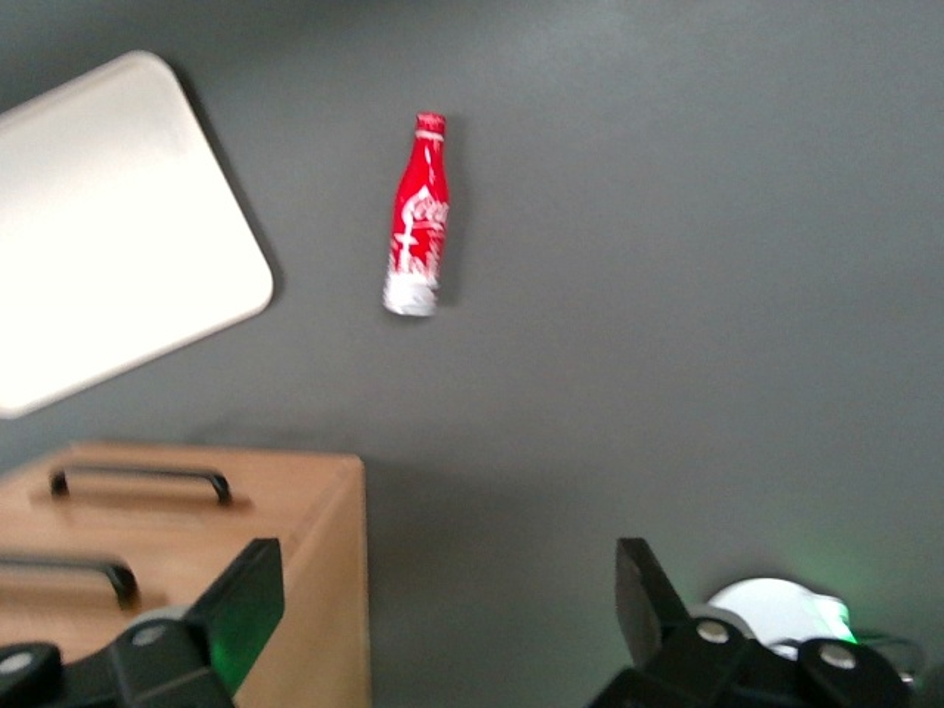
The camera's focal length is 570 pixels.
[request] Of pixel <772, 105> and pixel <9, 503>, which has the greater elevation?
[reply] The one that's higher is pixel <9, 503>.
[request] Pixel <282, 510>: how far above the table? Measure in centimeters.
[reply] Measured up from the table, pixel <282, 510> is at 11.3 cm.
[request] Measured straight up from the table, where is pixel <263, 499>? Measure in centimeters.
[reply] Relative to the table, the height of pixel <263, 499> is 9.6 cm.
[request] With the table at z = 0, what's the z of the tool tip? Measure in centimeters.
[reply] The fingertips are 44.8 cm off the table.
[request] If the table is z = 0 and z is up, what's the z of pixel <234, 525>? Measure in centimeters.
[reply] Measured up from the table, pixel <234, 525> is at 14.2 cm.
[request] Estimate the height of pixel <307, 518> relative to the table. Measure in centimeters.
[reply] Relative to the table, the height of pixel <307, 518> is 13.0 cm.
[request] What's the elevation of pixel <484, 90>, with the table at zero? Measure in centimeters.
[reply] Measured up from the table, pixel <484, 90> is at 0.0 cm.
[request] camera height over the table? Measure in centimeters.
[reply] The lens's height over the table is 58.6 cm.
